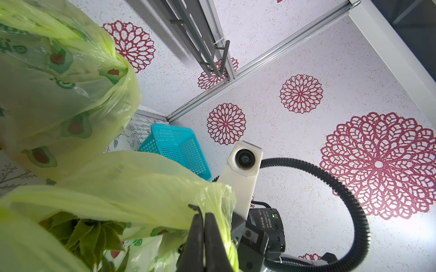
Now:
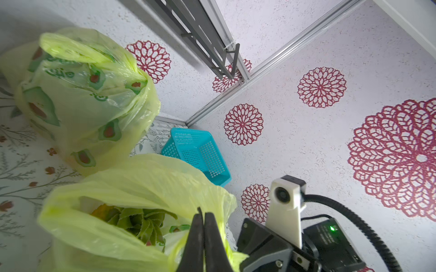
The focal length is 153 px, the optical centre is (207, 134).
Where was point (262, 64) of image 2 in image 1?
[248, 65]
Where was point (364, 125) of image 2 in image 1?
[335, 132]
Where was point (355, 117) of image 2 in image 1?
[328, 124]
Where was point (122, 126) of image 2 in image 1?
[93, 121]
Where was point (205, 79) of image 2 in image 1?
[191, 74]
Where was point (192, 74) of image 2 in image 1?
[177, 67]
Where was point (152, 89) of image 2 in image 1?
[133, 79]
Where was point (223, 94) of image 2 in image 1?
[208, 92]
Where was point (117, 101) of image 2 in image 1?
[87, 91]
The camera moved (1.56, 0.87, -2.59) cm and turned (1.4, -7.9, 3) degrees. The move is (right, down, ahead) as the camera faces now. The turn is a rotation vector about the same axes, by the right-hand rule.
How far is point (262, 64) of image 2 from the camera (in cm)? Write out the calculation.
Same point in image 1: (248, 65)
Lens distortion: small
Corrected for the turn = (248, 65) rotated by (-1.4, 7.9, -3) degrees = (267, 64)
Parallax in x = 267 - 262 = 5 px, too small to triangulate
Estimated depth ≈ 72.5 cm
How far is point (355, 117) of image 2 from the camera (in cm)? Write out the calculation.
Same point in image 1: (328, 124)
Lens distortion: small
Corrected for the turn = (328, 124) rotated by (-1.4, 7.9, -3) degrees = (366, 119)
Parallax in x = 366 - 355 = 11 px
Pixels from centre = 366 - 207 = 159 px
Depth = (focal length × move right - pixels from centre × move ahead) / parallax = (153 × 1.56 - 159 × (-2.59)) / 11 = (238.68 - (-411.81)) / 11 = 650.49 / 11 = 59.1 cm
